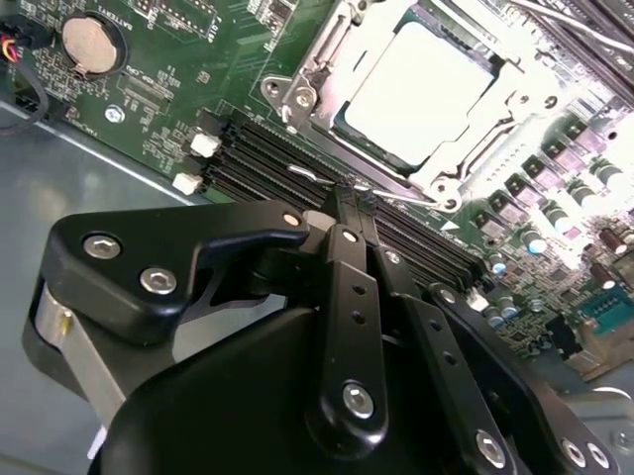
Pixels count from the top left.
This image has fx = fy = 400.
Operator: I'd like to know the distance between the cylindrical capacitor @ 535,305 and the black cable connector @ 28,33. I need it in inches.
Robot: 10.2 in
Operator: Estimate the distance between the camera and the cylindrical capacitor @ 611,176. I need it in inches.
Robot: 6.3 in
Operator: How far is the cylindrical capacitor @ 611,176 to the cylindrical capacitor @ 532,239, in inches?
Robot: 1.6 in
